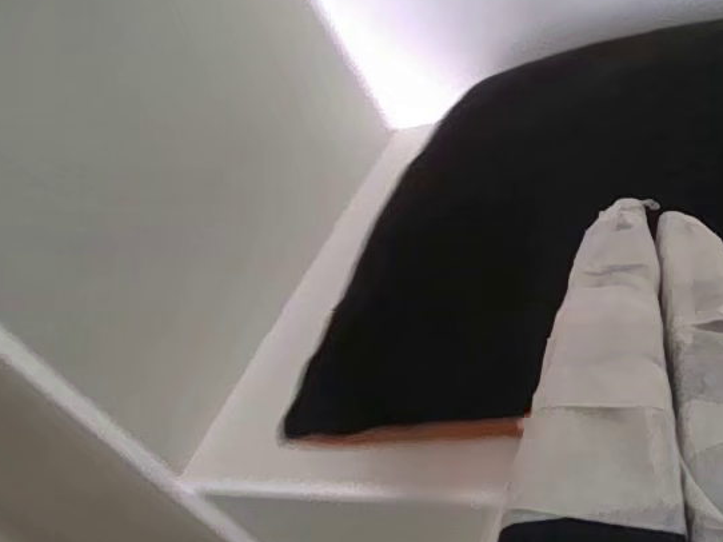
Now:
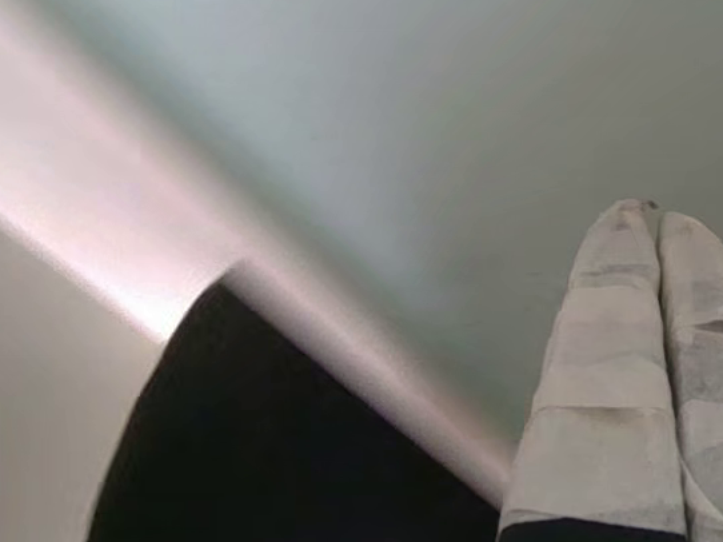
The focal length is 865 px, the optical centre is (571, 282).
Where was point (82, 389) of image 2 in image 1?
[316, 154]
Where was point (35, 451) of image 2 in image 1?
[270, 198]
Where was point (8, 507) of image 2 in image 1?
[240, 241]
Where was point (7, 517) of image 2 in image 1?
[238, 249]
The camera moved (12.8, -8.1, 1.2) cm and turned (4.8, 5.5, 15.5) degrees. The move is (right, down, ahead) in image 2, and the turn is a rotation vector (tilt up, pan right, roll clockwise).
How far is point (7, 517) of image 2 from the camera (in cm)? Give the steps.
In image 1: (238, 249)
Lens distortion: too large to triangulate
Depth ~ 77.8 cm
